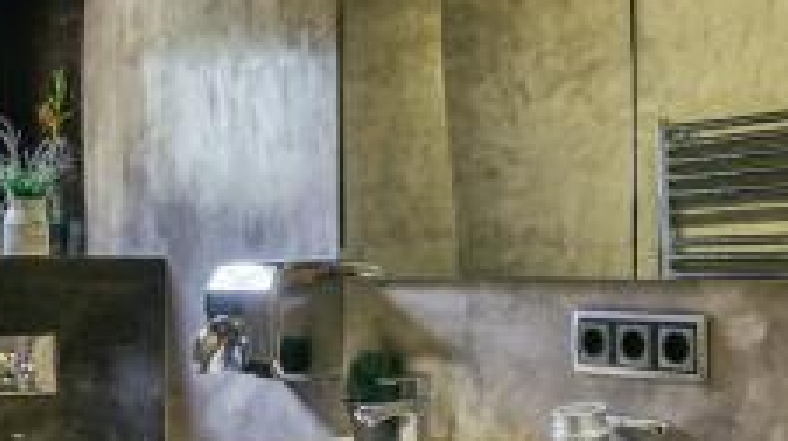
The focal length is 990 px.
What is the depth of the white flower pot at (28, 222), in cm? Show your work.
Edge pixels: (24, 195), (24, 256)
Actual size ≈ 17.9 cm
Size in pixels = 256 − 195 = 61 px
Distance from the camera = focal length × actual size / size in pixels = 990 × 17.9 / 61 = 290.5 cm
